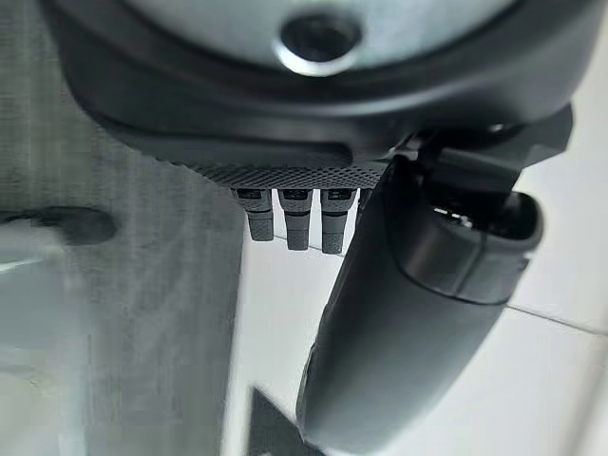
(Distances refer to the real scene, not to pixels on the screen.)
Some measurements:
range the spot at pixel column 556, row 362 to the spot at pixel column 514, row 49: 41.0cm
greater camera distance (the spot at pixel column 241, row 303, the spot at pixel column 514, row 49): the spot at pixel column 241, row 303
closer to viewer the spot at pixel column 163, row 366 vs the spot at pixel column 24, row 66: the spot at pixel column 24, row 66
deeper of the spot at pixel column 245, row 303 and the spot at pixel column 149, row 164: the spot at pixel column 245, row 303
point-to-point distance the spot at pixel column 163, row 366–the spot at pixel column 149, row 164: 48.3cm
